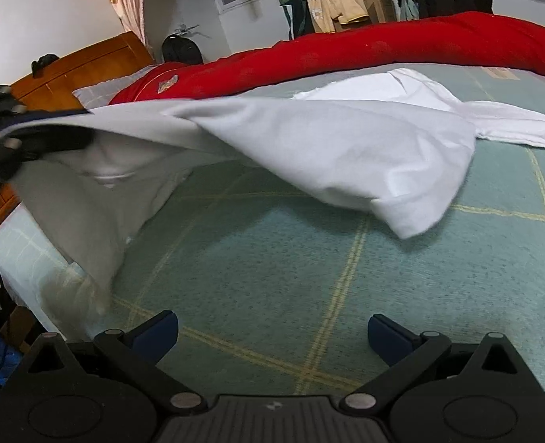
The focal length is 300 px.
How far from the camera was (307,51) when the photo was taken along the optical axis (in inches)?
28.35

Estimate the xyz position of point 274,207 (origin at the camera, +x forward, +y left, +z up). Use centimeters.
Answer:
(25.7, -0.1, 1.2)

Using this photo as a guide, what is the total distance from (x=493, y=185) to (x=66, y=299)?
442mm

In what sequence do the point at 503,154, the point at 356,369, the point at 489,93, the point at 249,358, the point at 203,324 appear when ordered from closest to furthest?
the point at 356,369
the point at 249,358
the point at 203,324
the point at 503,154
the point at 489,93

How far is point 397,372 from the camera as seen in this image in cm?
6.3

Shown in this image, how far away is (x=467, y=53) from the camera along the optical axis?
0.537 meters

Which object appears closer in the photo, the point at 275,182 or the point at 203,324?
the point at 203,324

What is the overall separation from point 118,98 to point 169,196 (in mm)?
1204

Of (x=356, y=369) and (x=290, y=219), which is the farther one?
(x=290, y=219)

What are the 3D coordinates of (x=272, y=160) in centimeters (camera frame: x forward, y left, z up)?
(17.0, 0.0, 3.5)

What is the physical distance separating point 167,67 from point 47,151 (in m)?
1.475

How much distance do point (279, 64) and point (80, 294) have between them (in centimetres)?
75.7

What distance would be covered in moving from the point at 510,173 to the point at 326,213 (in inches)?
7.26

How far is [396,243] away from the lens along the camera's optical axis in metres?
0.187

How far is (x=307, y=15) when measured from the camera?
158.6 cm

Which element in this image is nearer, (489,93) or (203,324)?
(203,324)

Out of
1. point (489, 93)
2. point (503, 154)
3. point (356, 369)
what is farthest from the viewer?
point (489, 93)

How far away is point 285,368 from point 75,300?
0.808 ft

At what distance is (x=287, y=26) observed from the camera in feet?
7.092

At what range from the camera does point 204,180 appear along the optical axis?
1.115ft

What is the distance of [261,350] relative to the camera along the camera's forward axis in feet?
0.524

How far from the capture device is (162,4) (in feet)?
5.723

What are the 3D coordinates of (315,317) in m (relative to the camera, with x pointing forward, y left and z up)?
(0.165, -0.025, -0.056)
